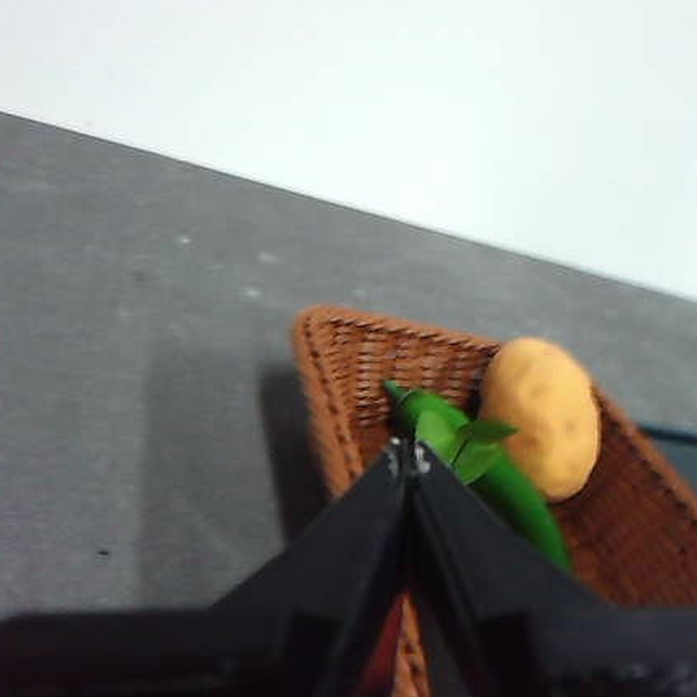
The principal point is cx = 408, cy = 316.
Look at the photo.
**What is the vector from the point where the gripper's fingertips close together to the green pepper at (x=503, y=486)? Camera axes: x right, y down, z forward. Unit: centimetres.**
(4.4, 5.2, 23.4)

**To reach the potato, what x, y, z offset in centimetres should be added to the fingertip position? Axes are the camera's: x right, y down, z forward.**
(6.5, 0.9, 26.4)

